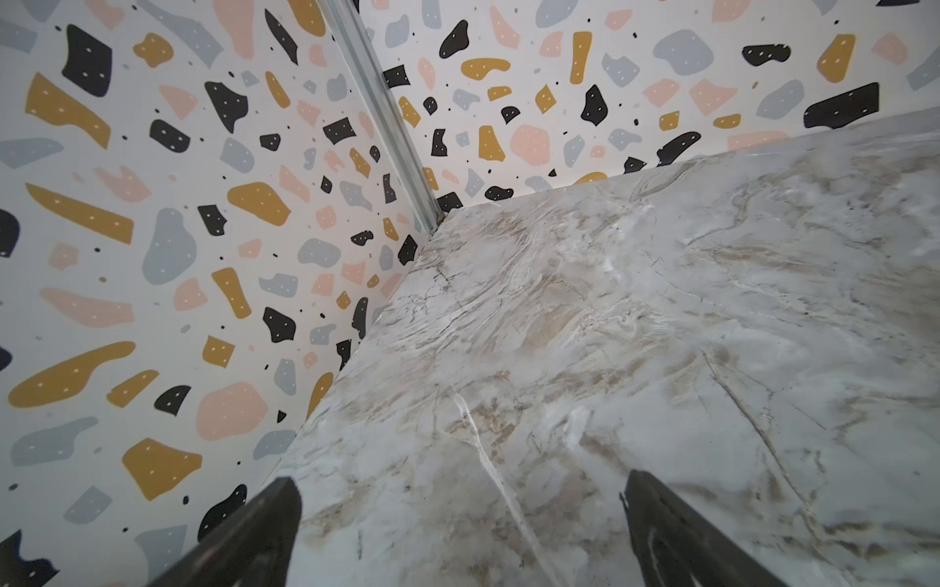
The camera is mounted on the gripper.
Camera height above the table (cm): 21
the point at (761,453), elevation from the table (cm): 0
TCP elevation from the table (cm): 11
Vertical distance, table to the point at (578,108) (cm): 9
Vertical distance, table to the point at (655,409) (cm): 0
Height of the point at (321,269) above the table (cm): 6
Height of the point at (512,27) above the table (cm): 19
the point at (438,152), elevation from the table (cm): 9
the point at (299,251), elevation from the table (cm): 10
